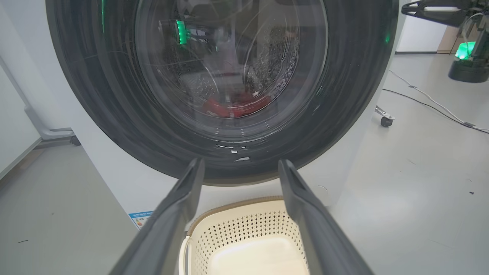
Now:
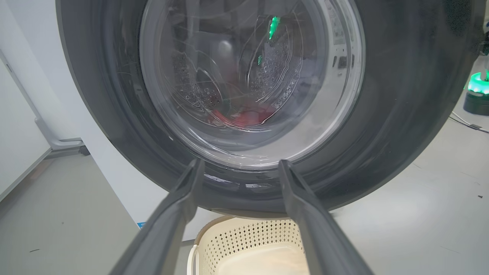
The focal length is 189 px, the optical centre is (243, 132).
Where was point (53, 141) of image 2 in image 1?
[43, 130]
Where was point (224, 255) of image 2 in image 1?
[217, 247]
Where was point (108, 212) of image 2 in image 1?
[100, 203]
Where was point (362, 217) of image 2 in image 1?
[354, 211]
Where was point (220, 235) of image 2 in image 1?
[213, 227]
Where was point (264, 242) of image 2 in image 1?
[258, 234]
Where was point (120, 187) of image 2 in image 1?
[111, 177]
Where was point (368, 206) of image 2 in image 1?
[361, 200]
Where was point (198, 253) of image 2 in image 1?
[190, 245]
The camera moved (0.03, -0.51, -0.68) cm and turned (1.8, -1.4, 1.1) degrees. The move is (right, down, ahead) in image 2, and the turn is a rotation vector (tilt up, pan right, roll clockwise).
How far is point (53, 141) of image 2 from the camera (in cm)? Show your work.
Same point in image 1: (43, 130)
Lens distortion: too large to triangulate
Depth ≈ 83.0 cm
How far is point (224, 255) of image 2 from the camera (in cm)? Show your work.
Same point in image 1: (217, 247)
Lens distortion: small
With the camera's turn undone = (217, 247) rotated by (-1.8, 1.4, -1.1) degrees = (224, 255)
Shift in x = 224 - 224 = 0 px, too small to triangulate
Depth ≈ 45.2 cm
